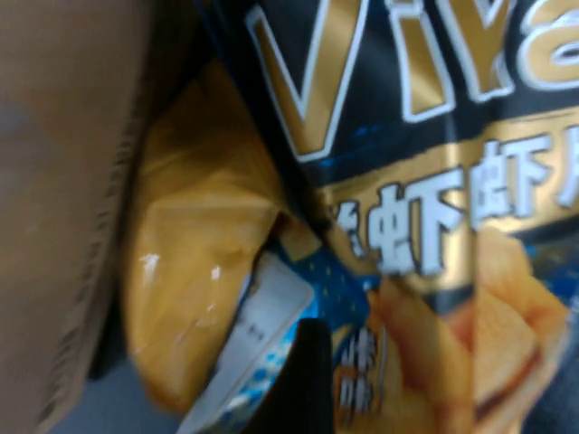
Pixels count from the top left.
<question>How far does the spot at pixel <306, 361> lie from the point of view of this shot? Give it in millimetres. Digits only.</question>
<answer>91</answer>
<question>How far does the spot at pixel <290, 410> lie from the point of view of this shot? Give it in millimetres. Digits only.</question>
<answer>78</answer>
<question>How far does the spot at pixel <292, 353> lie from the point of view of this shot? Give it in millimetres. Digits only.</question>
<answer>96</answer>
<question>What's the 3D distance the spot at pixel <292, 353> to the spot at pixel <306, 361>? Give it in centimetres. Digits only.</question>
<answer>0.5</answer>
